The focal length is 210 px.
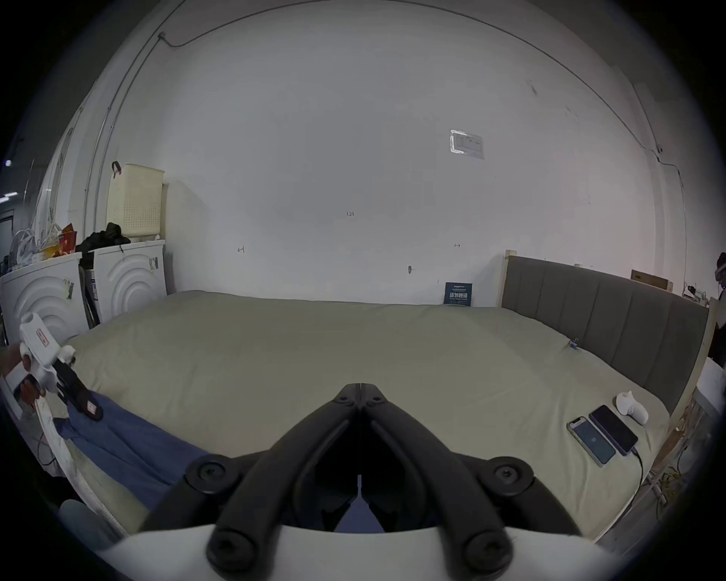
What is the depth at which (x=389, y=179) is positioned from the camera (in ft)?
3.422

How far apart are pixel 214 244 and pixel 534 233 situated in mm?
2058

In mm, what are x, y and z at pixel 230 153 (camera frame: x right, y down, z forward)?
(-811, -841, 976)

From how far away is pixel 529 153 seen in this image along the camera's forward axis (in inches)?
38.48

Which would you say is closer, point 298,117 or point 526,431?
point 526,431

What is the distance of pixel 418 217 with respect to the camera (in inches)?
42.85

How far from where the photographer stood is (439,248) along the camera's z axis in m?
1.125

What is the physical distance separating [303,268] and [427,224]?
71.9cm

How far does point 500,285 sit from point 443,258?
1.375 feet

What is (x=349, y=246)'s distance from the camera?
3.666 ft

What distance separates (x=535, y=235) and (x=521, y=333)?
0.872 meters

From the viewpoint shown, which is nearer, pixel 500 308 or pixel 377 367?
pixel 377 367

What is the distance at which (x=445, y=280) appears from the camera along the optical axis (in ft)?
3.814

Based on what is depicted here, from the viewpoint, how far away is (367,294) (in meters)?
1.172

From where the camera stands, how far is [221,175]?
100.5 centimetres

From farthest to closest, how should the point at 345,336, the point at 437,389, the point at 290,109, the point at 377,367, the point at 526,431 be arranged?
the point at 290,109
the point at 345,336
the point at 377,367
the point at 437,389
the point at 526,431

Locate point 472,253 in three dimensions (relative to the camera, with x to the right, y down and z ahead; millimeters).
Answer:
(630, -217, 1132)

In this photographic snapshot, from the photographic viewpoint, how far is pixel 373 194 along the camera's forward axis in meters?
1.060

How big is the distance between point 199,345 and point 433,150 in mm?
1398

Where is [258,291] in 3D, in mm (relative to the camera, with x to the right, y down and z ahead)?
(-612, 2, 1161)

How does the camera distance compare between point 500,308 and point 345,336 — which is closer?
point 345,336

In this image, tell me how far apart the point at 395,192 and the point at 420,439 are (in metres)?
1.162

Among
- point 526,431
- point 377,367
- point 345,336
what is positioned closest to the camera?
point 526,431
